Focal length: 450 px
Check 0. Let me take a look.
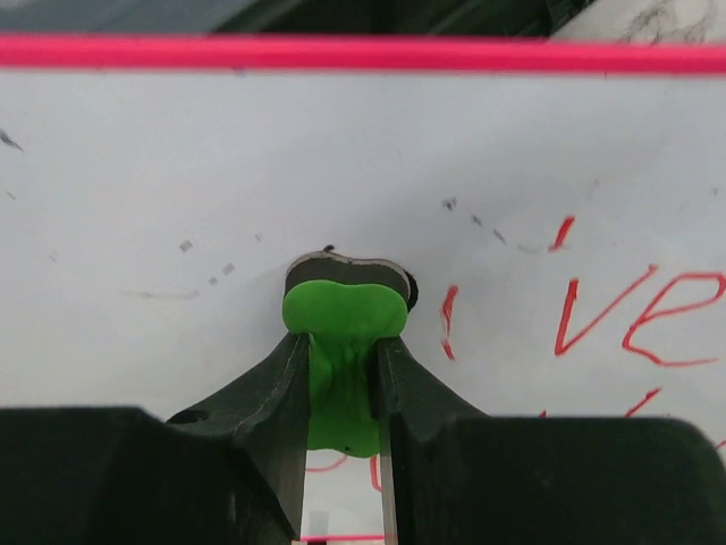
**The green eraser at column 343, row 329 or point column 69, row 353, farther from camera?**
Point column 69, row 353 is the more distant one.

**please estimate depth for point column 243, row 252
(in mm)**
133 mm or so.

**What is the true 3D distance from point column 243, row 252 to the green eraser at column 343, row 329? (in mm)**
About 38 mm.

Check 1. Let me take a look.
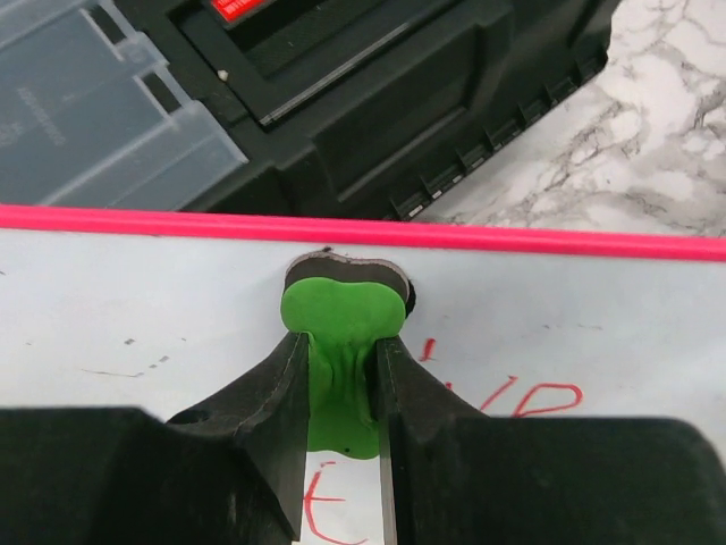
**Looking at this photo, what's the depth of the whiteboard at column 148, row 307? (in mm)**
It's about 150 mm away.

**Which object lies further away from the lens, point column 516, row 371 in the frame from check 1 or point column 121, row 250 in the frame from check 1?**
I think point column 516, row 371 in the frame from check 1.

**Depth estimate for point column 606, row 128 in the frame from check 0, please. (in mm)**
About 109 mm from the camera.

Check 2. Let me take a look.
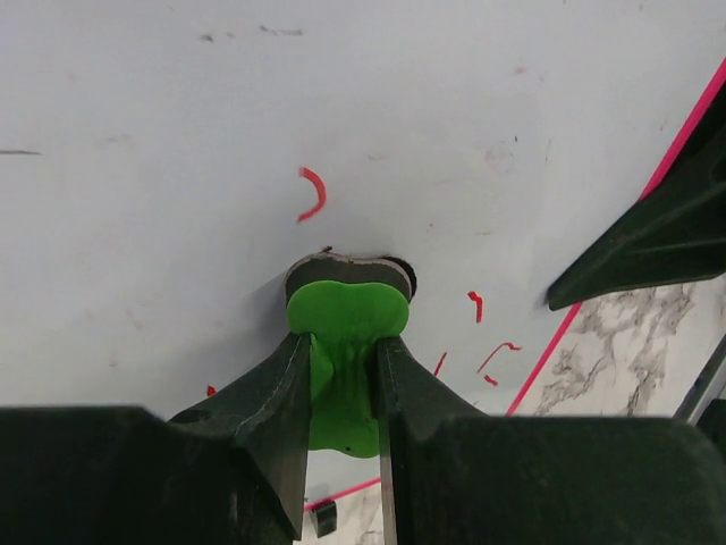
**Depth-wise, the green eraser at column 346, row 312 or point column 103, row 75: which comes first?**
That's point column 103, row 75.

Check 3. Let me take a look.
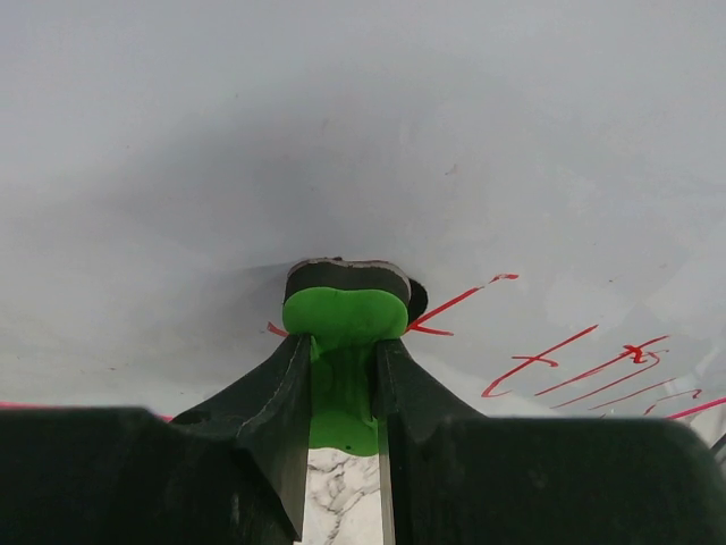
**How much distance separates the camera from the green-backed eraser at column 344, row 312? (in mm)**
Somewhere near 126 mm.

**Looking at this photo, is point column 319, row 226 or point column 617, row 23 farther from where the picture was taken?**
point column 319, row 226

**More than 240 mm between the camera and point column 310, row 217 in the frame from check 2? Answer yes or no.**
no

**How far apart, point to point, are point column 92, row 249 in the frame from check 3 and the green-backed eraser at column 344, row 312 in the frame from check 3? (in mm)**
About 71 mm, straight-line.

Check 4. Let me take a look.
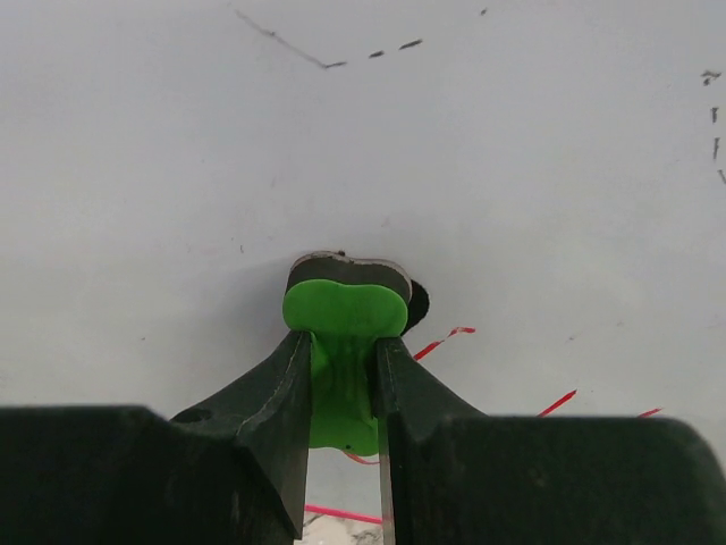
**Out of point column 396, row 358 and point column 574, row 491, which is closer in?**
Point column 574, row 491 is closer.

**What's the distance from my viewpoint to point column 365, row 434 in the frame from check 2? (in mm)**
149 mm or so.

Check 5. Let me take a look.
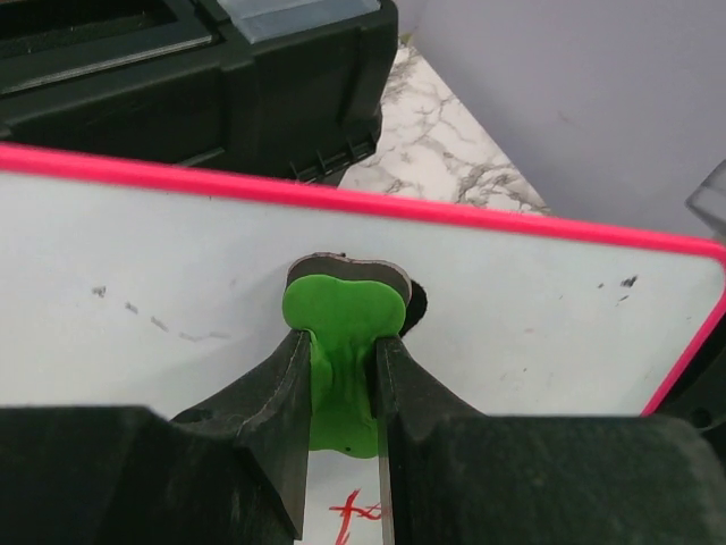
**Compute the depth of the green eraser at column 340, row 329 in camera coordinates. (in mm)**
130 mm from the camera.

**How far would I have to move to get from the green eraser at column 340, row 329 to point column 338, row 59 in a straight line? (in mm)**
Looks like 226 mm.

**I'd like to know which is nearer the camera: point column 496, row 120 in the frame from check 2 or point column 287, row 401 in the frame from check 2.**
Point column 287, row 401 in the frame from check 2, I think.

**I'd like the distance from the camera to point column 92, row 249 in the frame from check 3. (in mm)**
Roughly 120 mm from the viewpoint.

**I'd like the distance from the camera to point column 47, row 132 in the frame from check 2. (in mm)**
Depth: 90 mm.

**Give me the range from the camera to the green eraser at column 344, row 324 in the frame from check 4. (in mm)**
Estimated at 129 mm.

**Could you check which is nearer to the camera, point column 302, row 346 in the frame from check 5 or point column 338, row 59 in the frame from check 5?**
The nearer one is point column 302, row 346 in the frame from check 5.

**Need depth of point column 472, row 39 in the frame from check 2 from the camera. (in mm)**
It's roughly 107 mm from the lens.

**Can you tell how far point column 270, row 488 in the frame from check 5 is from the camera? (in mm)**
Looks like 76 mm.

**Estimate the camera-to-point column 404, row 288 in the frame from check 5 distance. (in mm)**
I'd estimate 129 mm.

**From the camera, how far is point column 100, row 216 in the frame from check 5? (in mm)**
The depth is 122 mm.

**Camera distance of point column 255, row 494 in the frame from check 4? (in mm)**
Estimated at 68 mm.

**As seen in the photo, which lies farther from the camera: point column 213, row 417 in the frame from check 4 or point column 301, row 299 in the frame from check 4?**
Point column 301, row 299 in the frame from check 4 sits farther back.

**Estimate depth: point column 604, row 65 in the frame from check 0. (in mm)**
100 mm, roughly.

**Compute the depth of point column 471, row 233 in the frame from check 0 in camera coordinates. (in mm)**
Roughly 130 mm from the viewpoint.

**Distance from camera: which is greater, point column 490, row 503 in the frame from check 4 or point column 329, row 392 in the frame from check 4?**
It would be point column 329, row 392 in the frame from check 4.

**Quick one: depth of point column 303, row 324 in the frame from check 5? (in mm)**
Maybe 129 mm.

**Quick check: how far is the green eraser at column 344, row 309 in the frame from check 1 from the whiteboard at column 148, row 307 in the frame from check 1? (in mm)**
I get 71 mm.

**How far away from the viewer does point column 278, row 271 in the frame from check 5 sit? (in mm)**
Point column 278, row 271 in the frame from check 5 sits about 138 mm away.

